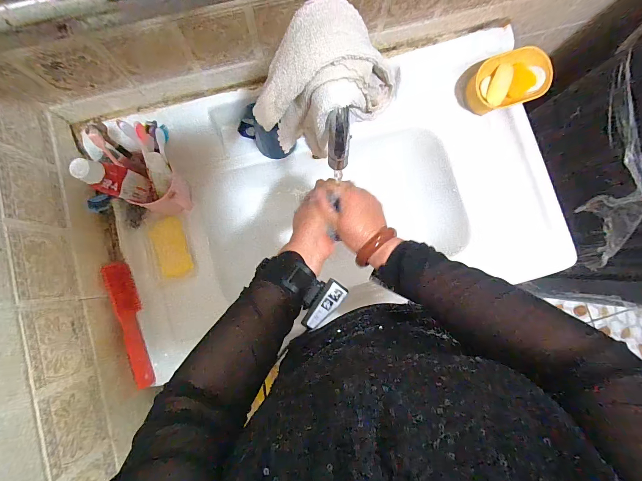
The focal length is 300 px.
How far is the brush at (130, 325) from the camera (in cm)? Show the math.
Edges: (112, 262), (152, 386)
Physical span parallel to the image plane ≈ 21.3 cm
Apparent span = sqrt((152 - 112)^2 + (386 - 262)^2) = 130 px
Distance = focal length * physical span / apparent span = 300 * 21.3 / 130 = 49.2 cm
